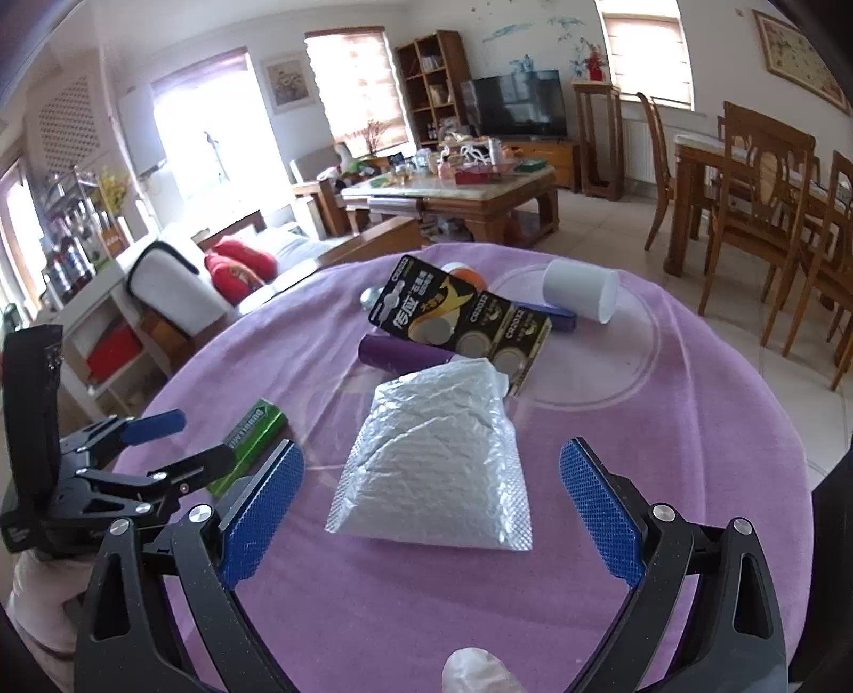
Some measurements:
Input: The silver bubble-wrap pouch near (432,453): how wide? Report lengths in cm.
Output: 9.1 cm
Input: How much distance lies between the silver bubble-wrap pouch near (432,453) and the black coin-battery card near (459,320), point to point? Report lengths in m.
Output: 0.102 m
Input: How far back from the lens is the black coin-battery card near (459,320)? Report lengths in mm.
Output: 229 mm
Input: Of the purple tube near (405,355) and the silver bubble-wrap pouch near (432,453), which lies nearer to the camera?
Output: the silver bubble-wrap pouch
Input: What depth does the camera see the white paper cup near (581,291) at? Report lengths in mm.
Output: 222 mm
